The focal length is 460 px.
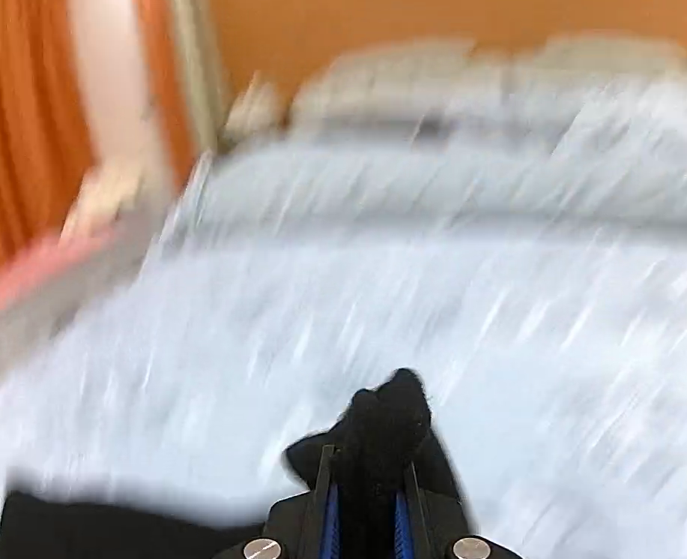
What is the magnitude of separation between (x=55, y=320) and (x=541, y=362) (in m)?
1.751

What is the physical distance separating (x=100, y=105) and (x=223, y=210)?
65.26 inches

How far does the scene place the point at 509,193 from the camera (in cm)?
90.6

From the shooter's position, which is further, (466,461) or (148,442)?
(148,442)

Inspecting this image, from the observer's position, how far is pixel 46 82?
1.979 m

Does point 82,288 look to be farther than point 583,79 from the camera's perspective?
Yes

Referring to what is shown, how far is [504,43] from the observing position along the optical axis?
1.760m

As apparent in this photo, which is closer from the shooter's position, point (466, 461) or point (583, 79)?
point (466, 461)

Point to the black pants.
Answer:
[389,420]

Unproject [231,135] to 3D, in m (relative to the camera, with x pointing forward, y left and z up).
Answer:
(2.295, 0.577, 0.756)

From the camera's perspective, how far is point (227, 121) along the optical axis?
2291 millimetres

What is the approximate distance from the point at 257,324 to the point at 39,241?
2037mm

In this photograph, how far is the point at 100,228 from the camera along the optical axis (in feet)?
6.490

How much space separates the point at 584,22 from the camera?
1578mm

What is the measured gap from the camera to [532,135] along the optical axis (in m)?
1.246

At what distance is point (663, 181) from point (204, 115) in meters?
1.962

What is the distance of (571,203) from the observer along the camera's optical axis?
0.843m

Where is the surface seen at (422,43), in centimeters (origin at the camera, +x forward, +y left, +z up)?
(183.9, -32.8, 104.4)
